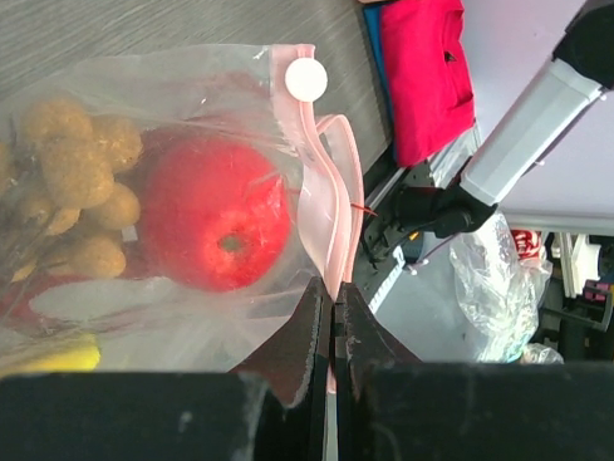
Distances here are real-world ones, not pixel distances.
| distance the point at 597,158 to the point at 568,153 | 47 millimetres. |
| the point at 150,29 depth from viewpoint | 400 millimetres. |
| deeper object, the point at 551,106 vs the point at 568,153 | The point at 568,153. |
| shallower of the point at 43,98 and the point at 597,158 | The point at 43,98. |
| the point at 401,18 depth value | 600 millimetres. |
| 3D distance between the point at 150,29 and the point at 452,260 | 616 millimetres. |
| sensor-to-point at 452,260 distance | 839 millimetres. |
